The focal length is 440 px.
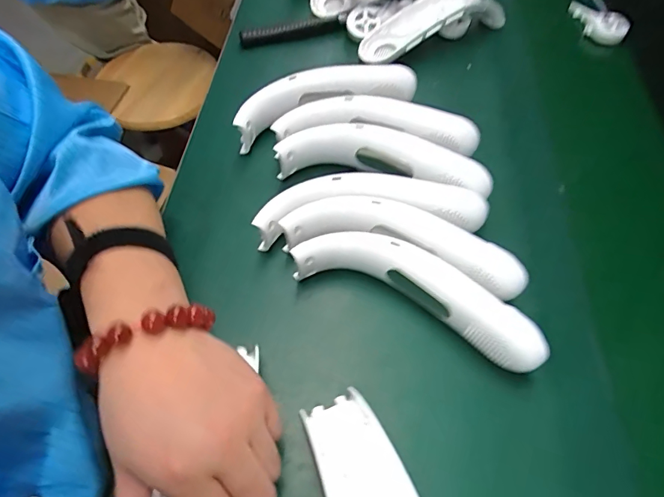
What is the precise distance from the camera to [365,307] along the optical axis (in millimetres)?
378

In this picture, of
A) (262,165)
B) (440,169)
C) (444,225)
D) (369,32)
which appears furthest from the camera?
(369,32)

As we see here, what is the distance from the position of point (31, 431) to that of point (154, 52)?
1058mm

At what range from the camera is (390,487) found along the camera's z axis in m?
0.26

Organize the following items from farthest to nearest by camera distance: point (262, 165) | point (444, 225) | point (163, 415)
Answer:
point (262, 165)
point (444, 225)
point (163, 415)

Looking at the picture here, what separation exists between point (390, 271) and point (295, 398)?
0.12m

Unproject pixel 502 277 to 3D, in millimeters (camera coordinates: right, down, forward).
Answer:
(130, 22, 339)

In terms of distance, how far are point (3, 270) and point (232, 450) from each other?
0.15m

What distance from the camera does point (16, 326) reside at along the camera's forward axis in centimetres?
23.9

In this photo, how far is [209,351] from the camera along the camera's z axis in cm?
25.9

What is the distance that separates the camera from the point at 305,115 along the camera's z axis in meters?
0.45

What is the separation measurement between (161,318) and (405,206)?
0.21 m

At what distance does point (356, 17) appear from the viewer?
0.57 m

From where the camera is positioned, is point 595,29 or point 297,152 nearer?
point 297,152

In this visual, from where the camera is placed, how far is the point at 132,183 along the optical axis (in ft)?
1.05

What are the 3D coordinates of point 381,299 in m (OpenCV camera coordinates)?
(0.043, 0.044, 0.379)

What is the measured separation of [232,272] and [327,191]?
0.11 meters

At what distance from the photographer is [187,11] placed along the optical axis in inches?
36.08

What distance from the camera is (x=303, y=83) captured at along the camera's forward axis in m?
0.47

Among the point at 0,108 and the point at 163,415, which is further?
the point at 0,108

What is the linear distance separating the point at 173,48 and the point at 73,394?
1027mm

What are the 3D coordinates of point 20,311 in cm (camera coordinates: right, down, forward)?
(-17.7, 3.6, 24.1)

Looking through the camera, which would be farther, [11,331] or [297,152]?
[297,152]
